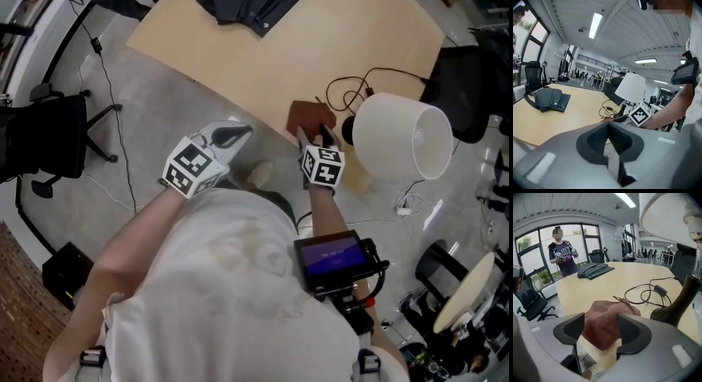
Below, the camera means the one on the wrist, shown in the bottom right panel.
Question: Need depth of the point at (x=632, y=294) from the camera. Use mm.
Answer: About 234 millimetres

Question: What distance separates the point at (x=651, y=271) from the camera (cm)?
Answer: About 44.9 centimetres

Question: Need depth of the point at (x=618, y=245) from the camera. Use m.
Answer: About 2.490 metres

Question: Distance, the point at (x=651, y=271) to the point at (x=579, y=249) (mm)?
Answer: About 2633 millimetres

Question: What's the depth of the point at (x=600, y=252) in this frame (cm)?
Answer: About 177.4 centimetres

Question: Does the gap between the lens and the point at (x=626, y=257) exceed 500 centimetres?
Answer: No

